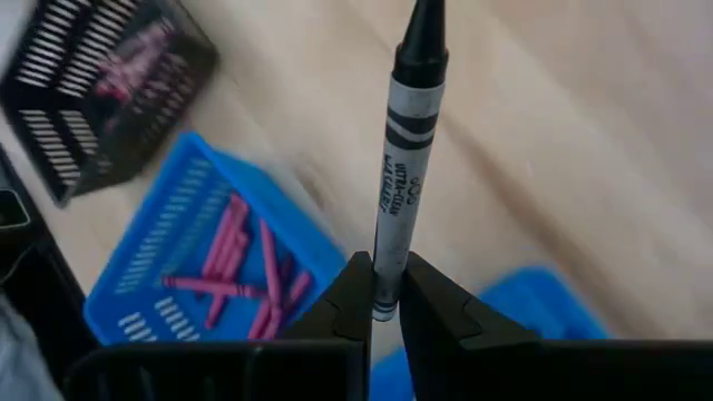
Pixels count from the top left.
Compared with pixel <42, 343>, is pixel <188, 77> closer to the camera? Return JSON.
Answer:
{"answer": true}
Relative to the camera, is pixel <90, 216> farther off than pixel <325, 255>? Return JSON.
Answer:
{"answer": true}
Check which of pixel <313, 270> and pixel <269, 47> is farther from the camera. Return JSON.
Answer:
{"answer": "pixel <269, 47>"}
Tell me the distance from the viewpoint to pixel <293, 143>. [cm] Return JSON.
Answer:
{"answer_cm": 22.5}
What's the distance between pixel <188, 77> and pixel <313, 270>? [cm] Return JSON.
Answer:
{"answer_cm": 14.7}
